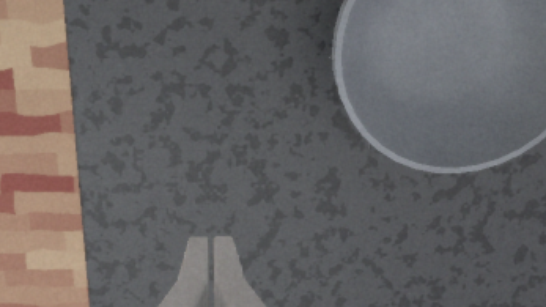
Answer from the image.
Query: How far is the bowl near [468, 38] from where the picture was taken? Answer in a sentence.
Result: The camera depth at the bowl near [468, 38] is 12 inches.
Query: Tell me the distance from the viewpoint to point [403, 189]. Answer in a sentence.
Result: From the lens, point [403, 189] is about 14 inches away.
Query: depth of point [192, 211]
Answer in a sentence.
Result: The photo places point [192, 211] at a depth of 13 inches.
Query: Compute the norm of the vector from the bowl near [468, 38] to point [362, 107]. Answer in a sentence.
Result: Taking depth into account, the bowl near [468, 38] and point [362, 107] are 3 inches apart.
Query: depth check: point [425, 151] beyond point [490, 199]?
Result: No.
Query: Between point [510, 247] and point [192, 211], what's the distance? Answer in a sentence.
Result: distance from point [510, 247] to point [192, 211] is roughly 8 inches
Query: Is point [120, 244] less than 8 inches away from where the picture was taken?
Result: No.
